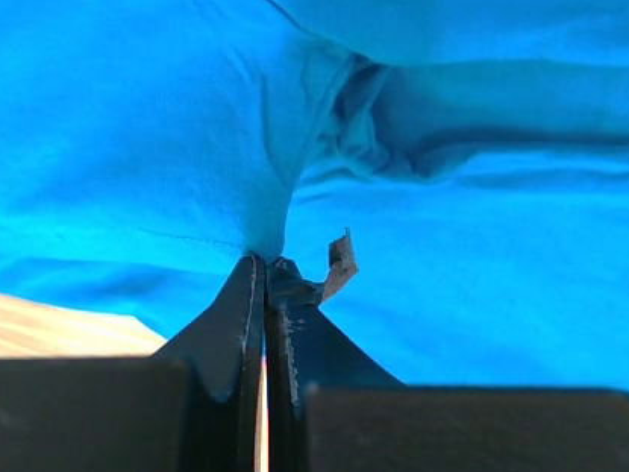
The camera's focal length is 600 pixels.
* **measured depth of the surface at column 623, row 166:** 0.16 m
* **the surface at column 400, row 128 depth:** 0.17 m
* **the surface at column 196, row 196 camera depth:** 0.15 m
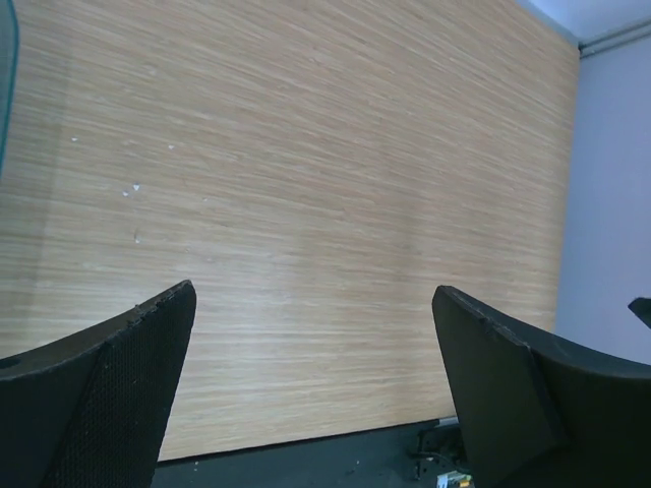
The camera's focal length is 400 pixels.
* **measured depth of the surface at column 246, row 151:** 0.43 m
* **the surface at column 46, row 203 depth:** 0.34 m
* **the surface at column 239, row 172 camera depth:** 0.43 m
